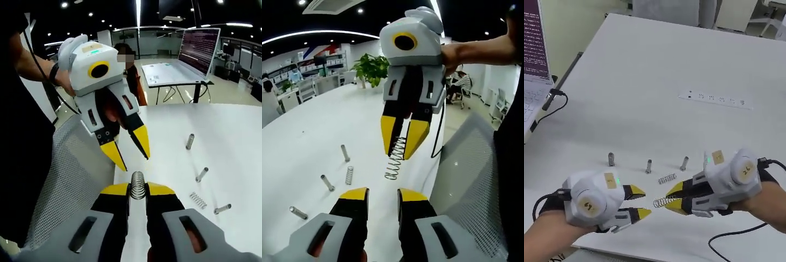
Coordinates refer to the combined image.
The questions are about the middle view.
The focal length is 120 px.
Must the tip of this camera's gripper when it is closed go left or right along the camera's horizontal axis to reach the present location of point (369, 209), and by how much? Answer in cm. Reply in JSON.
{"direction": "left", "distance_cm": 4.5}

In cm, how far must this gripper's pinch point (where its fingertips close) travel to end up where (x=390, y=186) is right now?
15.9

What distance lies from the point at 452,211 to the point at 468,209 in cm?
5.0

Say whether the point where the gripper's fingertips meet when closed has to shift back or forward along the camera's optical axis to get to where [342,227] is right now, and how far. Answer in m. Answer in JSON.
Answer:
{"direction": "back", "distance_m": 0.071}

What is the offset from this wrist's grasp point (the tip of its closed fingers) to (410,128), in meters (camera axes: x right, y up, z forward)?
(0.024, 0.066, 0.015)

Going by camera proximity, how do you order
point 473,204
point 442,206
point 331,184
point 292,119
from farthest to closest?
point 292,119
point 331,184
point 442,206
point 473,204

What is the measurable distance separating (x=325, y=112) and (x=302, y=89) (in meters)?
2.516

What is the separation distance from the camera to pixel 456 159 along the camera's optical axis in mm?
290

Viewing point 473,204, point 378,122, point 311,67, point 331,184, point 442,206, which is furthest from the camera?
point 311,67

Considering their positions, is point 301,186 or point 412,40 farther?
point 301,186

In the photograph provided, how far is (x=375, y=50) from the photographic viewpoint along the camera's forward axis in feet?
17.506

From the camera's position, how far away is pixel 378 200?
0.729 feet

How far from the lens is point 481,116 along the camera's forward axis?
240 mm

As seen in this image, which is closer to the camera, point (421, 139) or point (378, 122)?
point (421, 139)

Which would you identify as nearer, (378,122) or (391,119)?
(391,119)

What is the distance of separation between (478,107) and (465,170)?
4.222 meters

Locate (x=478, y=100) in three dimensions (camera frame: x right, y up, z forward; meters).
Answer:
(3.921, 1.437, 4.045)

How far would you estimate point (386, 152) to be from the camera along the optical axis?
0.450 ft

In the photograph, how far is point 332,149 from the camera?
0.355 meters

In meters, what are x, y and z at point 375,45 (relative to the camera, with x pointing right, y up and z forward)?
(-0.907, 4.912, 5.185)

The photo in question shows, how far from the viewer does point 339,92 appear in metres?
1.008

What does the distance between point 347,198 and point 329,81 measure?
3383 mm

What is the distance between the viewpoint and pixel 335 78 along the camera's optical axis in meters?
2.769

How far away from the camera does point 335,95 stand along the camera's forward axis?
0.920m

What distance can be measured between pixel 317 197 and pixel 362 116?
424mm

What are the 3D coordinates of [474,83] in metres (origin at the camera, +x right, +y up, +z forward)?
(3.852, 2.242, 4.089)

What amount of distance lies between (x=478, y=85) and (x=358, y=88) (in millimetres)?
5564
